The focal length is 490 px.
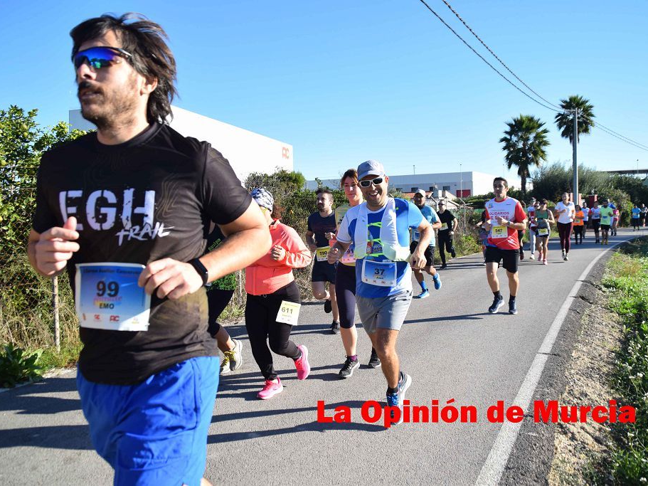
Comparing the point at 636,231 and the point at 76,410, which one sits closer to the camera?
the point at 76,410

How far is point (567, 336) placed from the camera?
6267mm

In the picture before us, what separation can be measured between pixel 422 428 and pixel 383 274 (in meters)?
1.25

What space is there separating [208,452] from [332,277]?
3.30m

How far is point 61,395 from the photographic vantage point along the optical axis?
15.4 ft

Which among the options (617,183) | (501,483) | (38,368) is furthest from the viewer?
(617,183)

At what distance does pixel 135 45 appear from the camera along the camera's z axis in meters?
1.85

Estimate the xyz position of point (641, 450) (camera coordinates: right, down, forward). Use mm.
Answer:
(2190, 1431, 3315)

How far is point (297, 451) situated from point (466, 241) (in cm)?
1652

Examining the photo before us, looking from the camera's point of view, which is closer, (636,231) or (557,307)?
(557,307)

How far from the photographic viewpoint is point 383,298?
397 centimetres

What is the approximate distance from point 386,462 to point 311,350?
2792mm

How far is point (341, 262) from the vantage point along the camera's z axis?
17.1ft

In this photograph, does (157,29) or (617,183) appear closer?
(157,29)

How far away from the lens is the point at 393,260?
4.05 metres

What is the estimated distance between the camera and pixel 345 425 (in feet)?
12.9

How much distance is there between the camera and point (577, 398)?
4.30 meters

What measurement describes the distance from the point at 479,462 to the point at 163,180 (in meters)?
2.85

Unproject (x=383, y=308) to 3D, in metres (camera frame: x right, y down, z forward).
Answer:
(0.48, 0.53, 3.94)

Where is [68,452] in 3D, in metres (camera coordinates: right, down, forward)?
(-1.85, 1.52, 3.61)

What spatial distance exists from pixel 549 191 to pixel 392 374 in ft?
156

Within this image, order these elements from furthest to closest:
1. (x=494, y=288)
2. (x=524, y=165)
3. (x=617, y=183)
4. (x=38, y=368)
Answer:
(x=617, y=183), (x=524, y=165), (x=494, y=288), (x=38, y=368)

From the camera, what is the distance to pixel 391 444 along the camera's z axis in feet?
11.8
